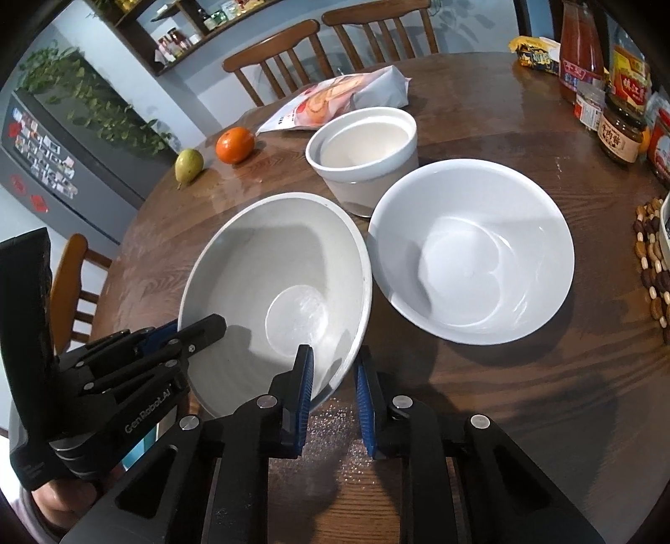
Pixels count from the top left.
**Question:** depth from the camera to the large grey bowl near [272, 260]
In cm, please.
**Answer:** Approximately 18.7 cm.

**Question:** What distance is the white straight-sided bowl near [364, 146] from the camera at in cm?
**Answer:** Somewhere near 19.2 cm.

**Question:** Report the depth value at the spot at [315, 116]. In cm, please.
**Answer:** I'd estimate 25.4 cm.

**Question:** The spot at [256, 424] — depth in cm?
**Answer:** Approximately 6.7 cm.

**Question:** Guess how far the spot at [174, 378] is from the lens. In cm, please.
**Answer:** The camera is 9.9 cm from the spot at [174, 378].

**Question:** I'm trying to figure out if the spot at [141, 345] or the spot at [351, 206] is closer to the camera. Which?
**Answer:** the spot at [141, 345]

